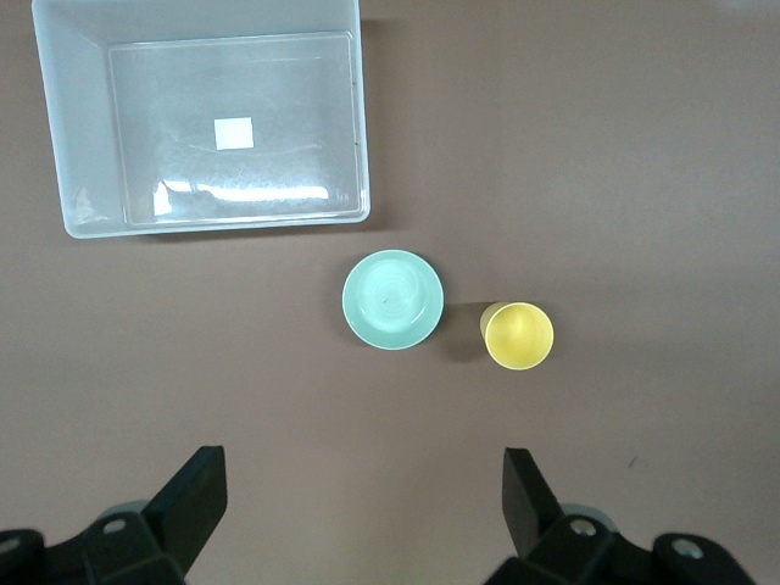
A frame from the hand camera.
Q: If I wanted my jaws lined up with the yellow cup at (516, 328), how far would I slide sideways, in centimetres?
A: About 16.0 cm right, I think.
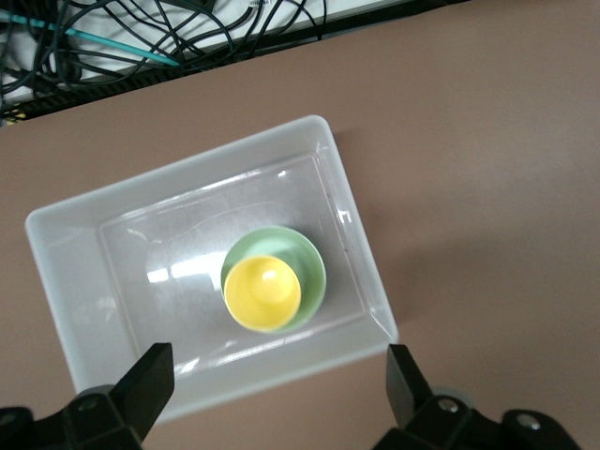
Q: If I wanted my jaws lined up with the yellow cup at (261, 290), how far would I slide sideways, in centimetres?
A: About 3.4 cm left, I think.
